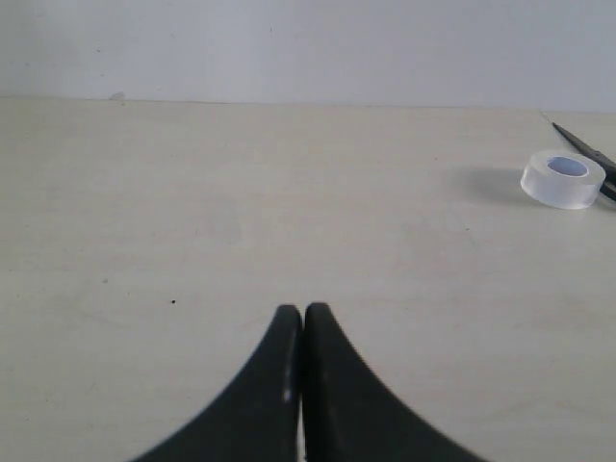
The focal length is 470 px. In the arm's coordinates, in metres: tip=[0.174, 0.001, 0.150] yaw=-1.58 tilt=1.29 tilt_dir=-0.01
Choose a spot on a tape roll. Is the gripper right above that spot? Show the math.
Tape roll: pixel (561, 178)
Going straight down, the gripper lands: below the picture
Error right in the picture ≈ 0.259 m
Error up in the picture ≈ 0.321 m
Picture right, in the arm's axes = (cos(yaw), sin(yaw)) = (cos(-1.58), sin(-1.58)) = (-0.009, -1.000)
Picture up, in the arm's axes = (-sin(yaw), cos(yaw)) = (1.000, -0.009)
Move = error right * picture right + error up * picture up = 0.259 * (-0.009, -1.000) + 0.321 * (1.000, -0.009) = (0.319, -0.262) m
Goal = tip + move = (0.174, 0.001) + (0.319, -0.262) = (0.493, -0.261) m
Length of the move = sqrt(0.319^2 + (-0.262)^2) = 0.413 m
Lined up (within 0.02 m)? 0.413 >= 0.02, so no
